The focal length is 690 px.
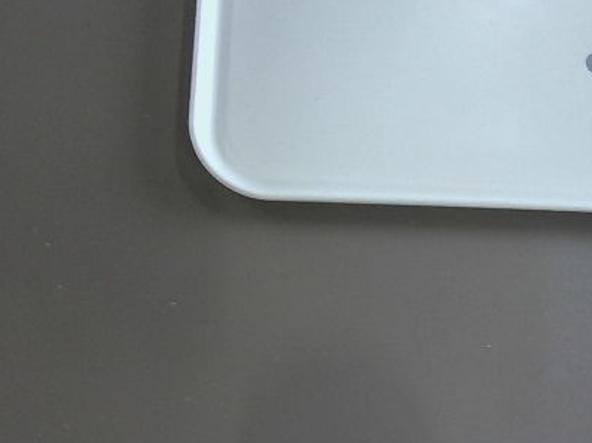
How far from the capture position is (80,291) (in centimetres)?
28.6

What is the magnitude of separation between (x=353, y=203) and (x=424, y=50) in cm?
8.4

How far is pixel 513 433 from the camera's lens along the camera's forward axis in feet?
0.944

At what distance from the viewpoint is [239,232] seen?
296 mm

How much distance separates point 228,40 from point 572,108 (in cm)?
16.6

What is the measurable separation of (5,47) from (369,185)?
0.546ft

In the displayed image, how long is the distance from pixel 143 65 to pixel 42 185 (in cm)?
6.7

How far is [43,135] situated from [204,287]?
93mm

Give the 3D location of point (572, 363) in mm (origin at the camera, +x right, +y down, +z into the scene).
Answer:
(123, 64, 296)

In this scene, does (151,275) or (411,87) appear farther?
(411,87)

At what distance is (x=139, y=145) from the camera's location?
30.1cm

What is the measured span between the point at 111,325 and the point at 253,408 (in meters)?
0.066

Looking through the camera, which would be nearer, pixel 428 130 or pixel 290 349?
pixel 290 349

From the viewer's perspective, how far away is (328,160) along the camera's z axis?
1.004 ft

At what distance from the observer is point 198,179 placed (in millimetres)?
300

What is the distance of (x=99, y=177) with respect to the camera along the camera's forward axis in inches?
11.68

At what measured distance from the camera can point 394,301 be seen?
296 millimetres

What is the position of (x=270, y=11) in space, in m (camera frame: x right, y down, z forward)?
(-0.011, -0.097, 0.319)

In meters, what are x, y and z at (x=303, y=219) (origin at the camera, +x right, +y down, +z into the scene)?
(0.003, -0.001, 0.300)

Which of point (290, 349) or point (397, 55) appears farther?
point (397, 55)

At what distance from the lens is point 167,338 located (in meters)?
0.284
